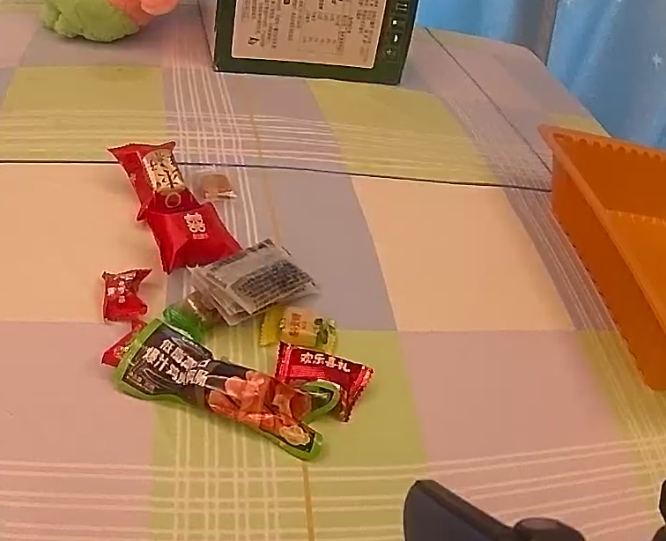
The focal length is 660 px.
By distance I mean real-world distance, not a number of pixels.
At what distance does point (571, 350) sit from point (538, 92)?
0.46 meters

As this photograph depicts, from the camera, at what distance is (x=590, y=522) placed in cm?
34.2

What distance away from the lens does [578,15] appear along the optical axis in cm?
95.5

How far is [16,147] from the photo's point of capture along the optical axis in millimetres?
487

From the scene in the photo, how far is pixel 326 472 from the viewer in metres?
0.33

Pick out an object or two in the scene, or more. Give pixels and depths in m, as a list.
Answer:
- green box (314, 17): 0.631 m
- checked tablecloth (41, 387): 0.328 m
- grey packet (257, 281): 0.383 m
- long green packet (222, 397): 0.329 m

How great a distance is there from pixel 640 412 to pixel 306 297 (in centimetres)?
24.7

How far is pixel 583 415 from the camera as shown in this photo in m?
0.40

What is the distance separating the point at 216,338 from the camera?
38.4 cm

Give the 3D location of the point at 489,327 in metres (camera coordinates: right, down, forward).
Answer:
(0.109, 0.037, 0.445)

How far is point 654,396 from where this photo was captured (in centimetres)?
43.2

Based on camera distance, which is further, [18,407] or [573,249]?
[573,249]

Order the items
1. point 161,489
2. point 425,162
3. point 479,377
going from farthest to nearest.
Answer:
point 425,162, point 479,377, point 161,489

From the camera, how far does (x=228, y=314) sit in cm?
36.4

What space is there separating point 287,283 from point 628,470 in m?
0.25

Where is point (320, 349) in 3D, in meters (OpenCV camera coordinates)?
(-0.007, 0.046, 0.390)

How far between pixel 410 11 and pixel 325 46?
0.319 ft

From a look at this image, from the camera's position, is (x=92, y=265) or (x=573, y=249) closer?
(x=92, y=265)
